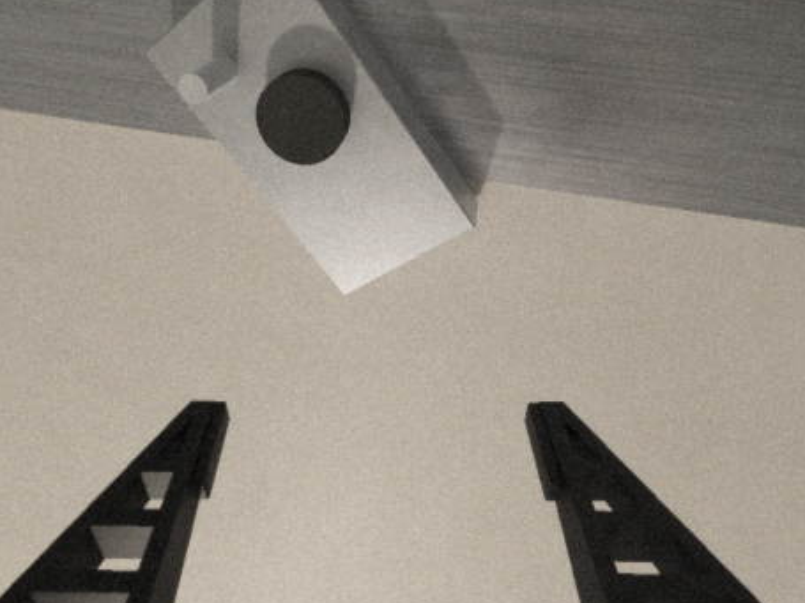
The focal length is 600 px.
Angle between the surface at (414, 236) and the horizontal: 0 deg
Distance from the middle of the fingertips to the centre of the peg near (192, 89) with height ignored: 7.7 centimetres
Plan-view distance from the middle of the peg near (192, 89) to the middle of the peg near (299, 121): 2.5 centimetres
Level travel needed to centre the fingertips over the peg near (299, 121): 5.4 centimetres
